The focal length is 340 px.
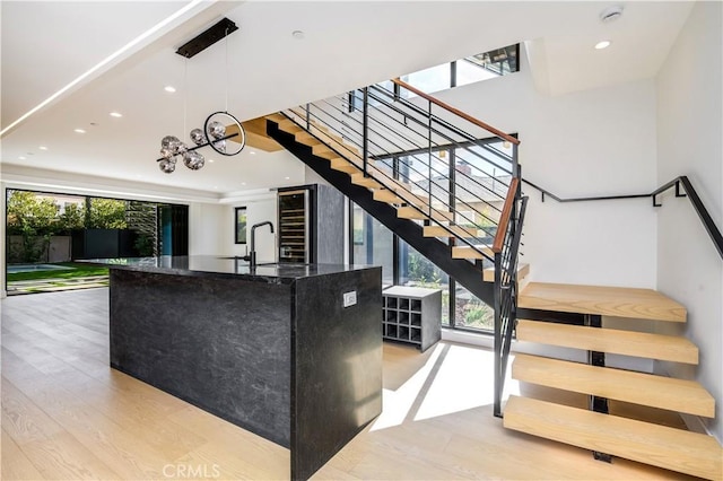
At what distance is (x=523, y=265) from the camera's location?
3502 millimetres

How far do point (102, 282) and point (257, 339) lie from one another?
959cm

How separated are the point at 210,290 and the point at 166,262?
0.89 metres

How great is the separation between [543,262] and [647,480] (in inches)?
87.4

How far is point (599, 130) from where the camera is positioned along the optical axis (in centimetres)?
347

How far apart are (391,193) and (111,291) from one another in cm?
308

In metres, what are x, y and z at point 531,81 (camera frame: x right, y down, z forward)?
(1.94, -1.81, 3.84)

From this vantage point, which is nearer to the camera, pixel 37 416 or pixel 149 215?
pixel 37 416

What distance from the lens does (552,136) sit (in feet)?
12.2

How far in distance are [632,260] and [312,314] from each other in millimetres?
3254

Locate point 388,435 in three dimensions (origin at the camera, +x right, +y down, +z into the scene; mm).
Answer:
(181, 1331, 2303)

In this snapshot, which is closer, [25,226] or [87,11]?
[87,11]

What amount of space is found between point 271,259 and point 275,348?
17.9 ft

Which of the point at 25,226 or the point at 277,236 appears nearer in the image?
the point at 277,236

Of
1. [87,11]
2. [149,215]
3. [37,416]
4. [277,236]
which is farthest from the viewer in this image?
[149,215]

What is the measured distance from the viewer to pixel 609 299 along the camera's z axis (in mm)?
2572

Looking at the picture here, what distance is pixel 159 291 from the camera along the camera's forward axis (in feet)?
9.52

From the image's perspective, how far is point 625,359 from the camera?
3.42 metres

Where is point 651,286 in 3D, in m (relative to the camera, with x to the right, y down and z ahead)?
(2.78, 0.44, 3.24)

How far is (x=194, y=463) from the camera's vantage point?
199cm

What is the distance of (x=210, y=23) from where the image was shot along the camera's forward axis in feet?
7.12

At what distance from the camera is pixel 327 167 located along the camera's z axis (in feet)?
12.9

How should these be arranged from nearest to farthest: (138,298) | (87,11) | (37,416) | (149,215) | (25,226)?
(87,11)
(37,416)
(138,298)
(25,226)
(149,215)
